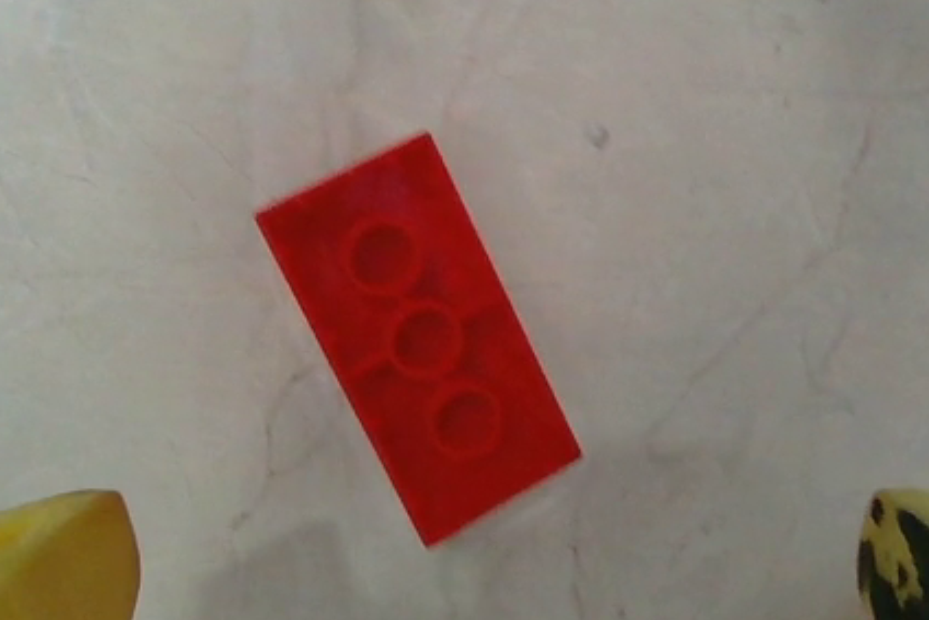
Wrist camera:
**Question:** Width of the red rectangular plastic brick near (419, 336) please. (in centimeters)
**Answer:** around 3.1 centimeters

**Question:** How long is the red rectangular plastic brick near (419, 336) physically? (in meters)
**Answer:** around 0.063 meters

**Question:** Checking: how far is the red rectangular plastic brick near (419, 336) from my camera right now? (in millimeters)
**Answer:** around 143 millimeters

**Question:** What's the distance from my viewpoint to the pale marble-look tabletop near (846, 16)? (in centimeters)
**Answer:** around 18.9 centimeters

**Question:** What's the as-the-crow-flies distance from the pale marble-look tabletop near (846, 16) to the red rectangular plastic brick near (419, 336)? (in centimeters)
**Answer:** around 12.0 centimeters

